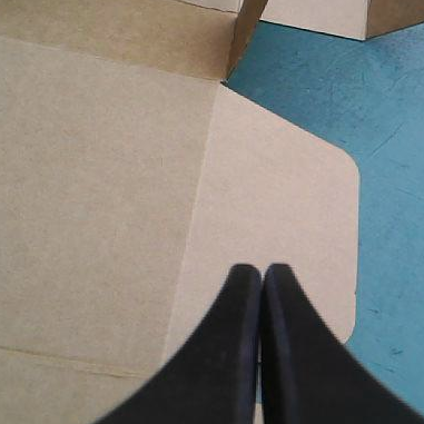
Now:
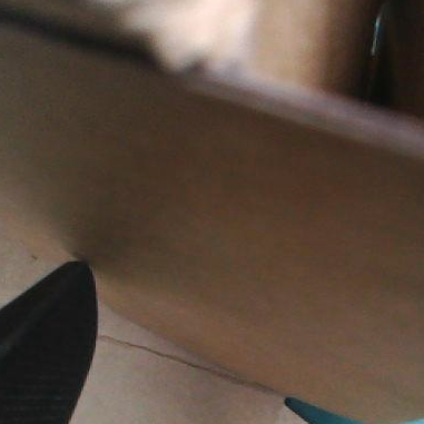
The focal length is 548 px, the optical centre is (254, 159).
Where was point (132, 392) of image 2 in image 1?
[139, 178]
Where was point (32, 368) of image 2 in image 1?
on the gripper
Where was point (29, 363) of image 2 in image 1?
on the gripper
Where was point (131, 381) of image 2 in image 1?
[139, 173]
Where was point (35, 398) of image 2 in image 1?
on the gripper
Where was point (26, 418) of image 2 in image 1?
on the gripper
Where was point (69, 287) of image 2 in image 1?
on the gripper
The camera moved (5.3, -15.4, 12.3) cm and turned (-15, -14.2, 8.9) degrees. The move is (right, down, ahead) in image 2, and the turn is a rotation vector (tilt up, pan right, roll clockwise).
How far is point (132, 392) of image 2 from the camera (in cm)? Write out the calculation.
In image 1: (139, 178)
Lens distortion: small
Without the rotation = (139, 178) rotated by (15, 14.2, -8.9) degrees = (269, 41)
Shift in y = 41 - 392 = -351 px
Pixels from centre = 41 - 159 = -118 px
Depth = (focal length * move down - pixels from centre * move ahead) / shift = (548 * (-15.4) - (-118) * 12.3) / (-351) = (-8439.2 - (-1451.4)) / (-351) = -6987.8 / (-351) = 19.9 cm
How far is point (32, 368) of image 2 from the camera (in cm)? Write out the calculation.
In image 1: it moves with the camera, so can't triangulate
Depth ≈ 9.1 cm
